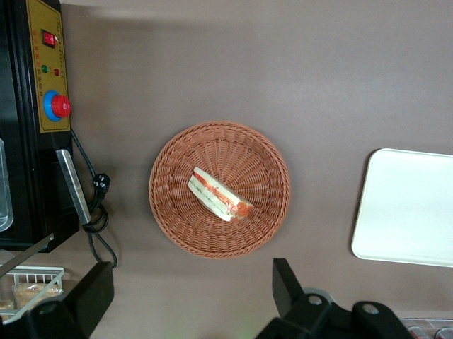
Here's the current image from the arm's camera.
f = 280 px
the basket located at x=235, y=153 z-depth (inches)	23
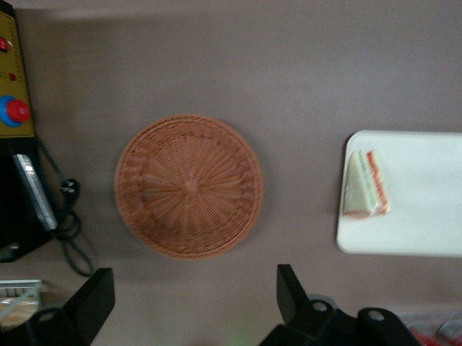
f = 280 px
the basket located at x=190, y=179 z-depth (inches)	23
